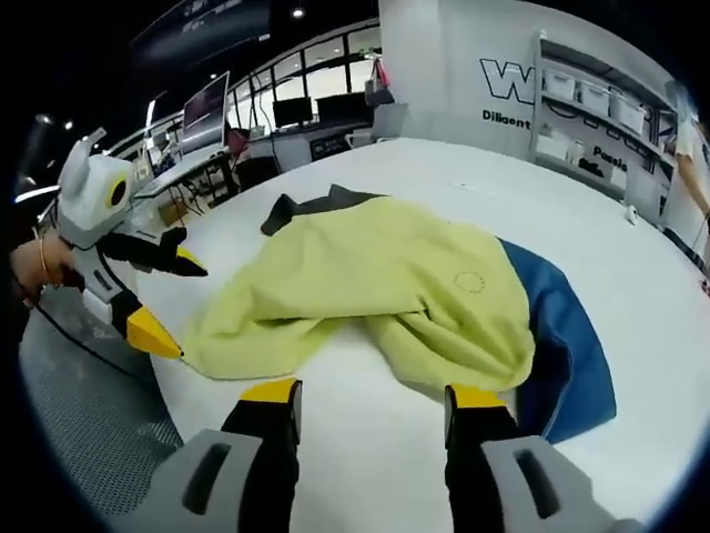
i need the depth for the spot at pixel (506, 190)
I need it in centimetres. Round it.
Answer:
roughly 44 centimeters
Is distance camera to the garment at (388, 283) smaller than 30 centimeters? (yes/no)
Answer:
yes
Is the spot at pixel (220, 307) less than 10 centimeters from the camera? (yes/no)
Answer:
no
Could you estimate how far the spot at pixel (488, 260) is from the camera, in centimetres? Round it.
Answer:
roughly 23 centimeters
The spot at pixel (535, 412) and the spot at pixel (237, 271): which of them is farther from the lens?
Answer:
the spot at pixel (237, 271)
